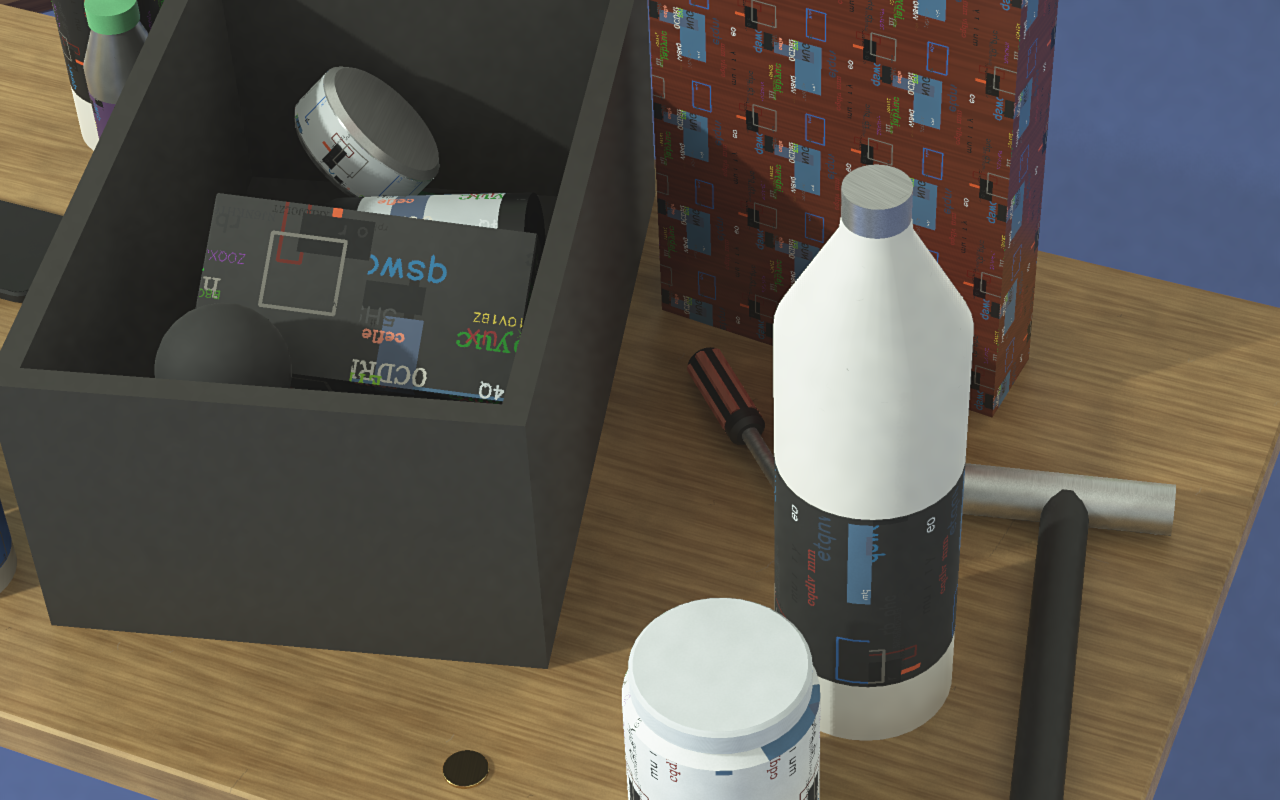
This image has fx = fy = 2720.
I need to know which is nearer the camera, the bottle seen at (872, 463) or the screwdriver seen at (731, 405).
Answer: The bottle.
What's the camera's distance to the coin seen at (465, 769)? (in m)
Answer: 1.32 m.
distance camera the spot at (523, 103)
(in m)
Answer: 1.59 m.
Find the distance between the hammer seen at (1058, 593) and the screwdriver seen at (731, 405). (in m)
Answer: 0.22 m.
